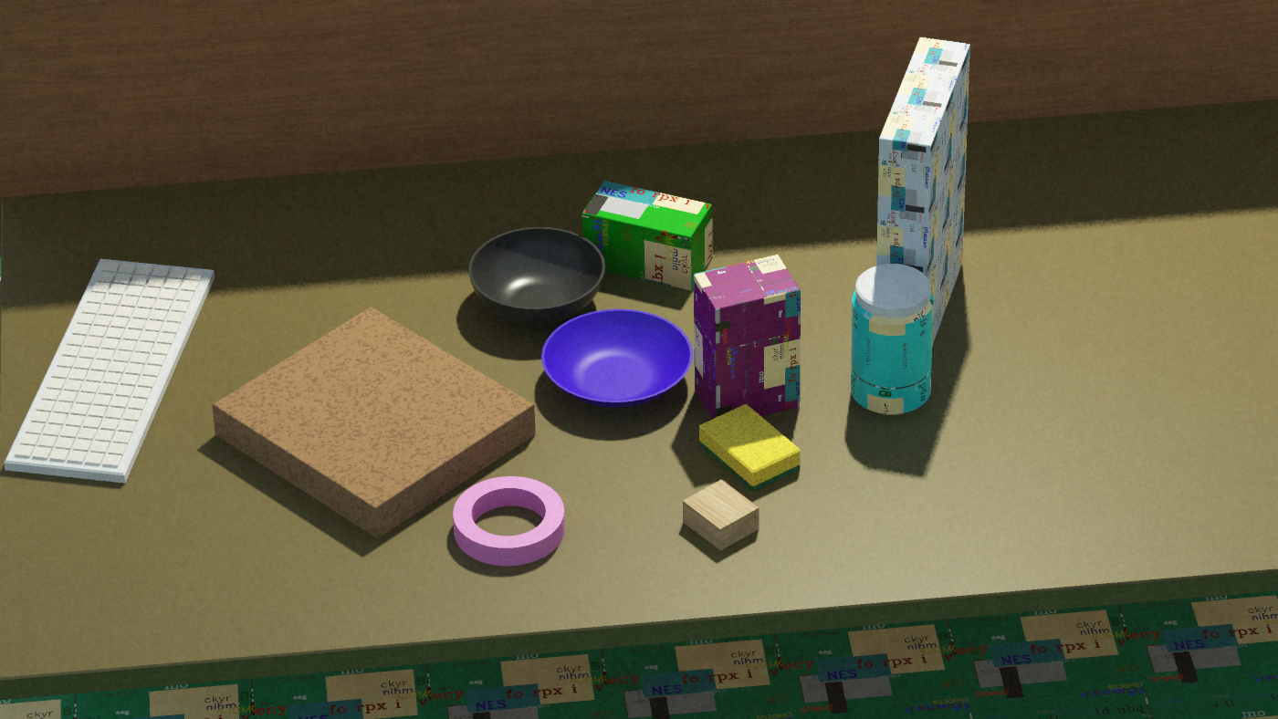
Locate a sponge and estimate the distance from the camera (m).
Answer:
[749,447], 4.497 m

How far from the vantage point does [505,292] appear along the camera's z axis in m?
4.75

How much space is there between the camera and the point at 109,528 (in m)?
4.46

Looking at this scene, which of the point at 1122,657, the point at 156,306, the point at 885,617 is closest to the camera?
the point at 885,617

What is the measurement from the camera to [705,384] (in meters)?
4.57

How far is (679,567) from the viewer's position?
4.39 meters

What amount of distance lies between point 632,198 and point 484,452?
40.6 cm

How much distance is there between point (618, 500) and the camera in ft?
14.69

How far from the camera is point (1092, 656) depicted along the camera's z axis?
5.19 m

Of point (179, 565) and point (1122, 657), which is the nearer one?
point (179, 565)

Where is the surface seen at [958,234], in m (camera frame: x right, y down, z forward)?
(0.347, -0.135, 4.725)

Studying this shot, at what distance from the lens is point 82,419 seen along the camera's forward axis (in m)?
4.57

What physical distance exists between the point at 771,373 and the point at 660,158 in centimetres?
48.4

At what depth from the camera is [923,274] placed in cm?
453.2

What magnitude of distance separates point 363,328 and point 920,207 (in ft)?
2.01

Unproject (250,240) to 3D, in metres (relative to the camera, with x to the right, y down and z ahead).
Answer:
(-0.433, -0.133, 4.842)

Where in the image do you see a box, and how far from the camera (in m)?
(927, 169), 4.480 m

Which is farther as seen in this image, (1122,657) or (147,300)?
(1122,657)

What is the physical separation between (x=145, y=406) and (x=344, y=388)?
0.704ft
